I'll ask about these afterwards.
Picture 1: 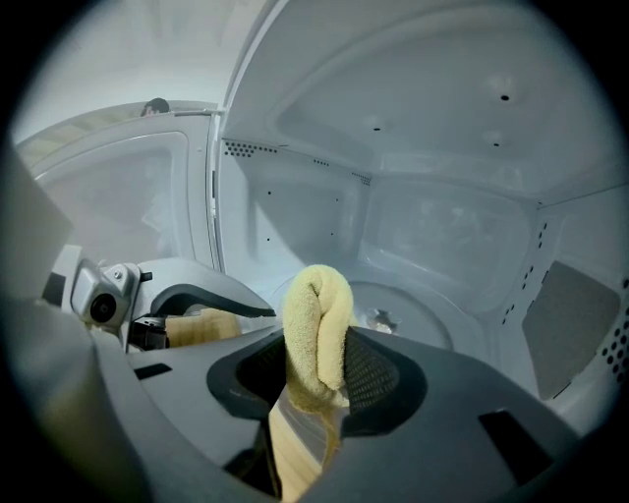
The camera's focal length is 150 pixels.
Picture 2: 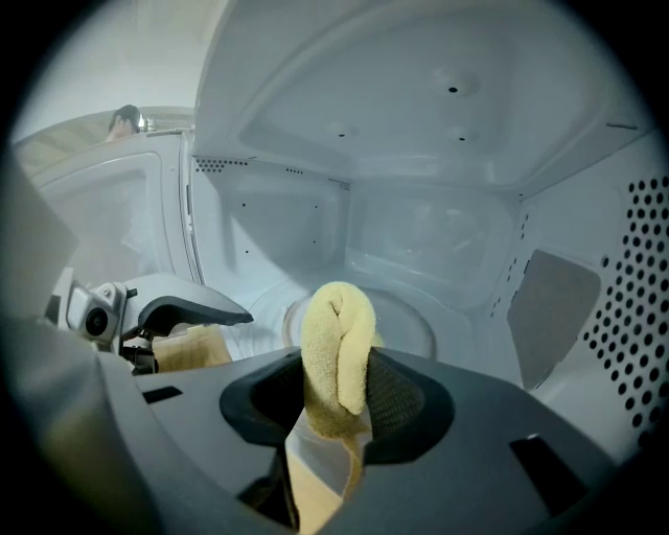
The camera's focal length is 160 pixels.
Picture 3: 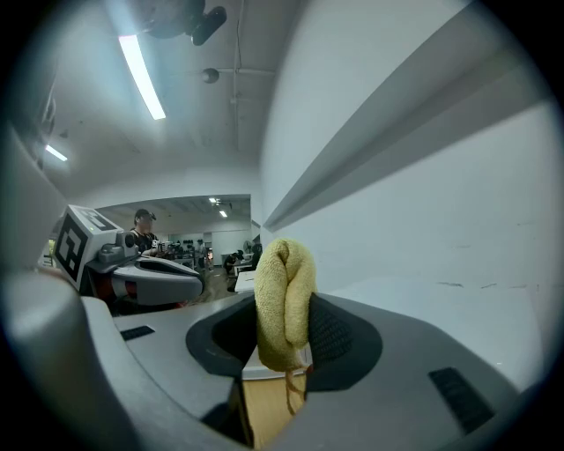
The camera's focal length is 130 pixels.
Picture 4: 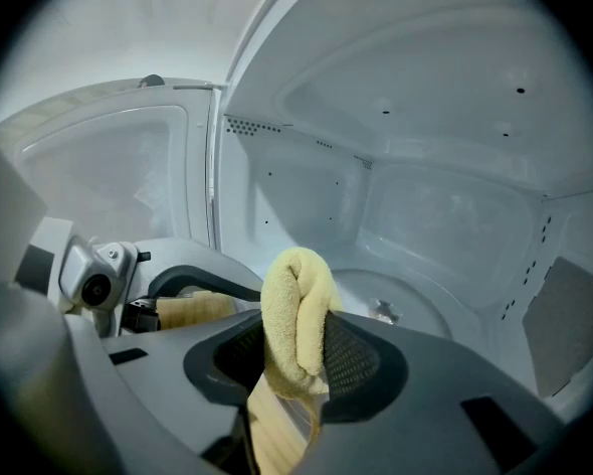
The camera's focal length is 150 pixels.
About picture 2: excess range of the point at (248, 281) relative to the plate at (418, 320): 3 centimetres
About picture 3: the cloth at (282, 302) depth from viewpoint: 7 centimetres
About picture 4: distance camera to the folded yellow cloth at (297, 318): 7 centimetres
